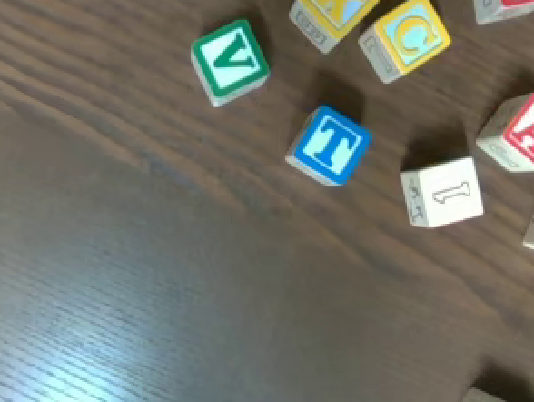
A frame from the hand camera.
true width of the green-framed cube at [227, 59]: 34 mm
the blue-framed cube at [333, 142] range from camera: 294 mm
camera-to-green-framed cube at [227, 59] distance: 289 mm
